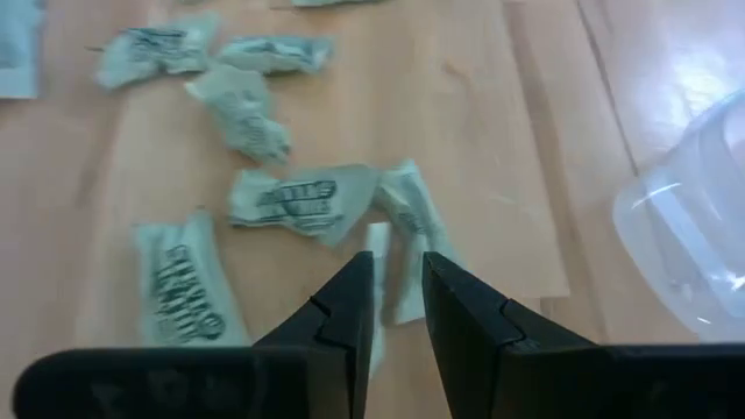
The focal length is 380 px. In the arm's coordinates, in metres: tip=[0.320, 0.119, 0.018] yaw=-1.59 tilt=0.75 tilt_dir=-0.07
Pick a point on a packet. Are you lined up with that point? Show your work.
Packet: at (416, 210)
Where the gripper would land if it went straight down: (396, 290)
Error right in the image: about 0.007 m
Error up in the image: about 0.027 m
Image right, in the arm's axes = (cos(yaw), sin(yaw)) = (cos(-1.59), sin(-1.59)) = (-0.019, -1.000)
Image up, in the arm's axes = (-sin(yaw), cos(yaw)) = (1.000, -0.019)
Move = error right * image right + error up * image up = 0.007 * (-0.019, -1.000) + 0.027 * (1.000, -0.019) = (0.027, -0.008) m
Target = tip + move = (0.320, 0.119) + (0.027, -0.008) = (0.347, 0.111) m
Length of the move = sqrt(0.027^2 + (-0.008)^2) = 0.028 m
Lined up (within 0.02 m)? 0.028 >= 0.02, so no
